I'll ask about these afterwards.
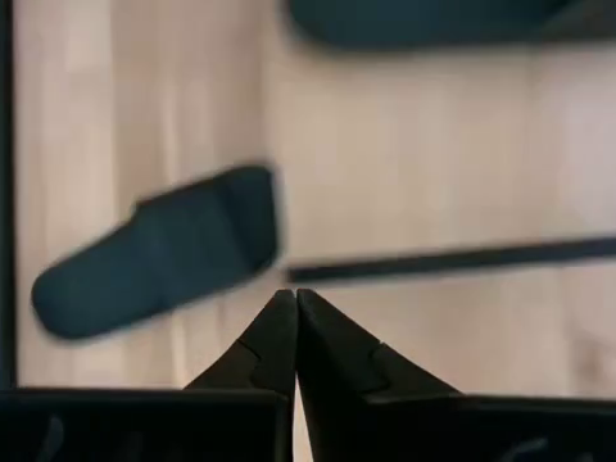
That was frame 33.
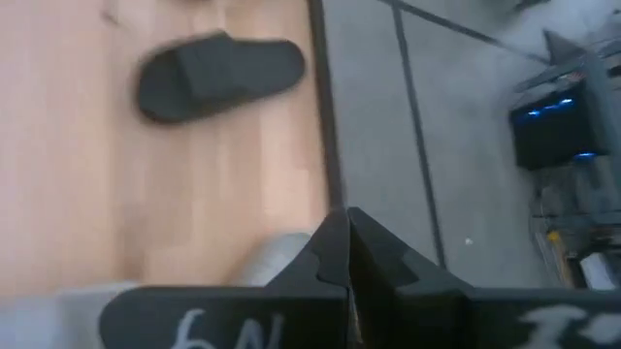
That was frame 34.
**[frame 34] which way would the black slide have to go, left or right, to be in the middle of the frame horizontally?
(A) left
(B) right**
(B) right

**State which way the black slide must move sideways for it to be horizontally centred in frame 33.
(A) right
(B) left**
(A) right

